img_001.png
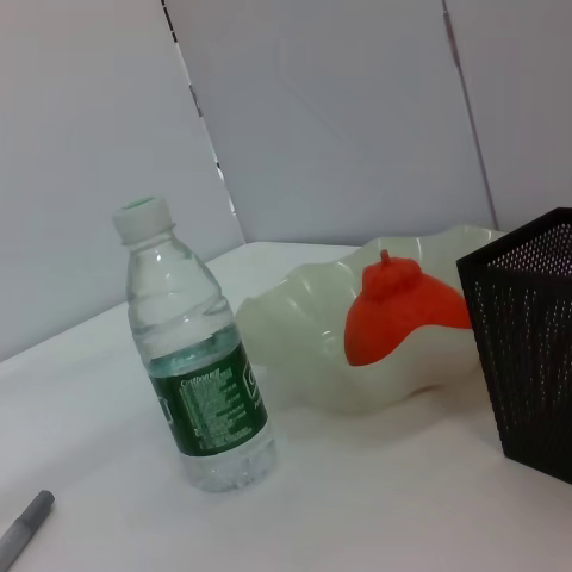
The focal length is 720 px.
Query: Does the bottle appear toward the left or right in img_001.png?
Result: left
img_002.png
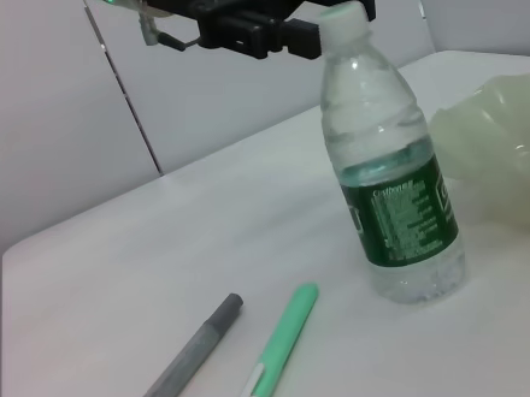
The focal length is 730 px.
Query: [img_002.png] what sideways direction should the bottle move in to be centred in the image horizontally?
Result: left
